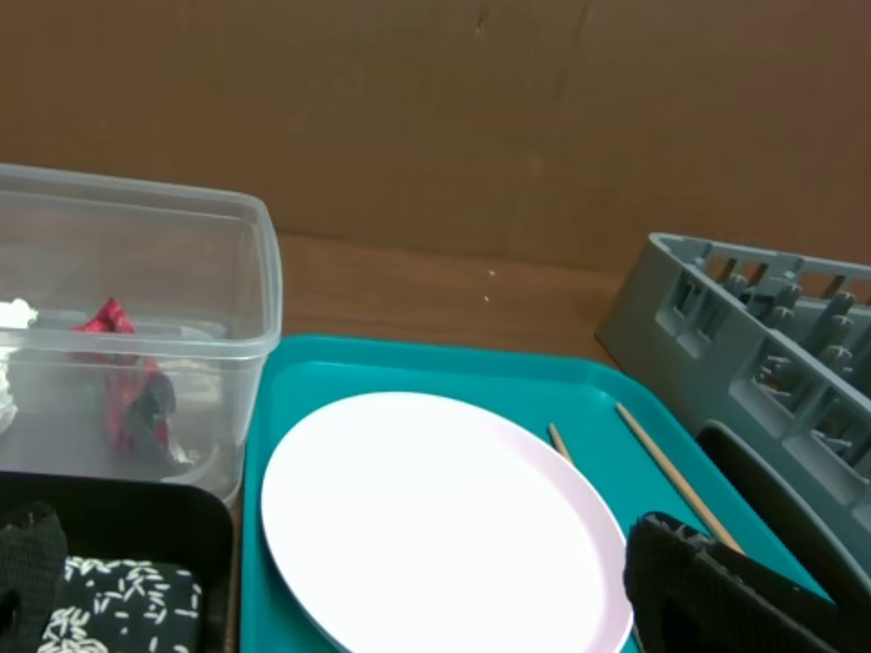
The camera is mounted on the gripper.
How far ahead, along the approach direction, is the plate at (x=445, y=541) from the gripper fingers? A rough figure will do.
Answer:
0.15 m
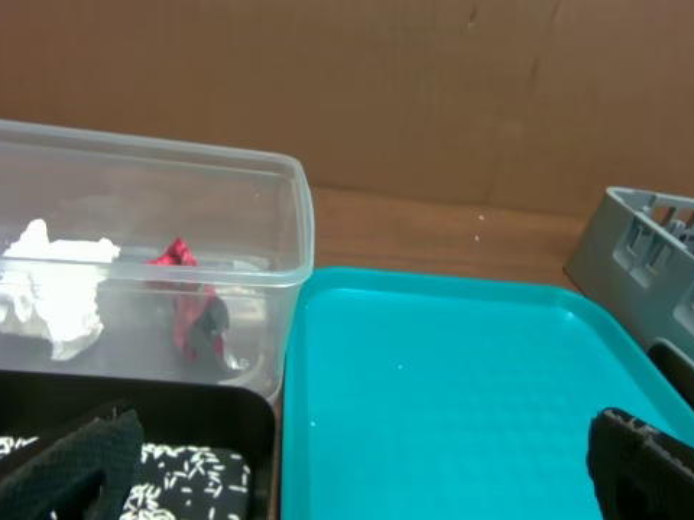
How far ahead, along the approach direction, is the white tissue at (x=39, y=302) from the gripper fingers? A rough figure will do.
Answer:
0.13 m
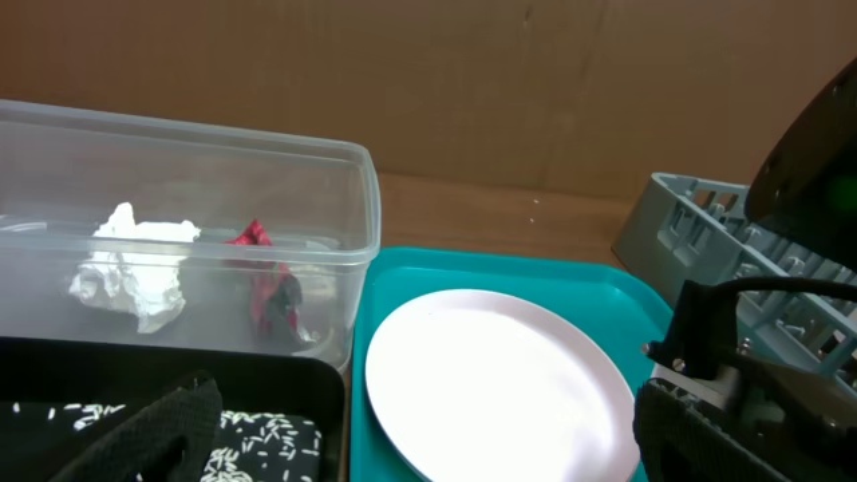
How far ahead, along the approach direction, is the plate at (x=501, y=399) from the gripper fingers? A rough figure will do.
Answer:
0.15 m
